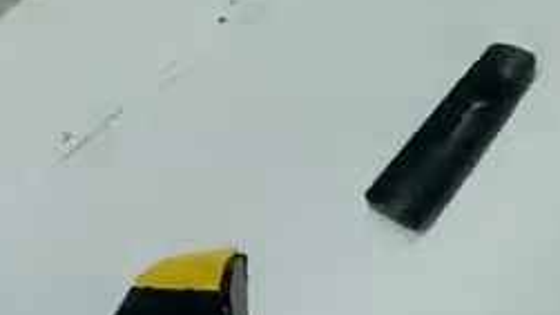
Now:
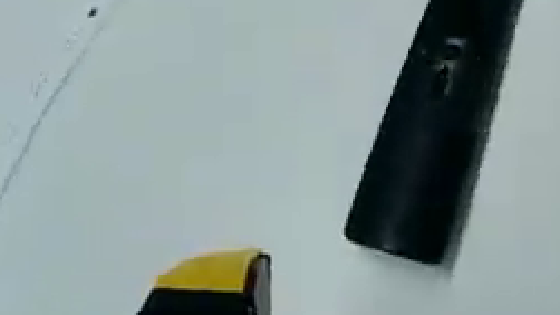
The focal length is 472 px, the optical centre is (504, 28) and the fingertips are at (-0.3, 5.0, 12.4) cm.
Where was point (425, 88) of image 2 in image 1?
[446, 125]
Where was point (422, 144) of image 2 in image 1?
[433, 156]
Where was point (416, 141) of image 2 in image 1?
[430, 154]
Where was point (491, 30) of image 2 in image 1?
[502, 101]
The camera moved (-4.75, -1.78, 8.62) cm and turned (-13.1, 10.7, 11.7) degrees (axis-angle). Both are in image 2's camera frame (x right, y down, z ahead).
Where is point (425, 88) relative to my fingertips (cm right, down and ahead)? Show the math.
Same point in image 1: (446, 125)
Lens distortion: small
Corrected for the turn = (446, 125) rotated by (13.1, -10.7, -11.7) degrees = (367, 37)
Shift in x = 367 − 425 = -58 px
Pixels from centre = 367 − 504 = -137 px
Depth = (focal length × move right − pixels from centre × move ahead) ÷ shift = (472 × (-4.75) − (-137) × 8.62) ÷ (-58) = (-2242 − (-1180.94)) ÷ (-58) = -1061.06 ÷ (-58) = 18.3 cm
Right of the camera = (x − centre x) × depth ÷ focal length = (425 − 504) × 18.3 ÷ 472 = -3.1 cm
Down from the camera = (y − centre y) × depth ÷ focal length = (88 − 28) × 18.3 ÷ 472 = 2.3 cm
Offset = (right, down, depth) − fingertips = (-3.1, 2.3, 18.3) − (-0.3, 5.0, 12.4) = (-2.8, -2.7, 5.9) cm
Between the fingers? no
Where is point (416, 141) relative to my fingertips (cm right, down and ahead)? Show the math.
Same point in image 1: (430, 154)
Lens distortion: small
Corrected for the turn = (430, 154) rotated by (13.1, -10.7, -11.7) degrees = (358, 68)
Shift in y = 68 − 141 = -73 px
Pixels from centre = 68 − 28 = 40 px
Depth = (focal length × move down − pixels from centre × move ahead) ÷ shift = (472 × (-1.78) − 40 × 8.62) ÷ (-73) = (-840.16 − 344.8) ÷ (-73) = -1184.96 ÷ (-73) = 16.2 cm
Right of the camera = (x − centre x) × depth ÷ focal length = (416 − 504) × 16.2 ÷ 472 = -3.0 cm
Down from the camera = (y − centre y) × depth ÷ focal length = (141 − 28) × 16.2 ÷ 472 = 3.9 cm
Offset = (right, down, depth) − fingertips = (-3.0, 3.9, 16.2) − (-0.3, 5.0, 12.4) = (-2.7, -1.1, 3.8) cm
Between the fingers? no
